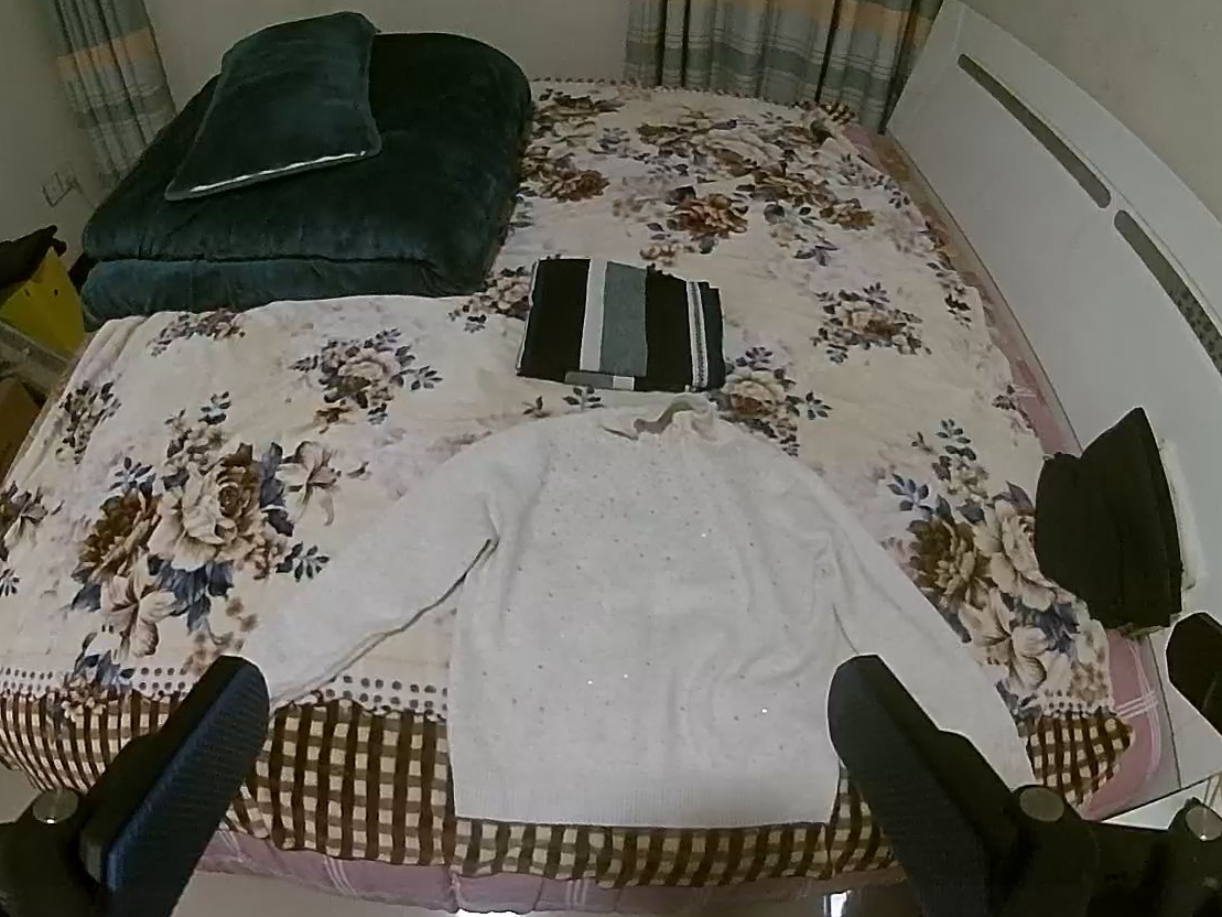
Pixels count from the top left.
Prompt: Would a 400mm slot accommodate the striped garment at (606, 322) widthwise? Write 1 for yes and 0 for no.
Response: 1

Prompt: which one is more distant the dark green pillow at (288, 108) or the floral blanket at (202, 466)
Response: The farther one is the dark green pillow.

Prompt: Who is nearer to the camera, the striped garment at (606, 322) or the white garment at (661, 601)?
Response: It looks like the white garment is nearer.

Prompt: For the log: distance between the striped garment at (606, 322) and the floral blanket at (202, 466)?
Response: Around 625mm, point to point.

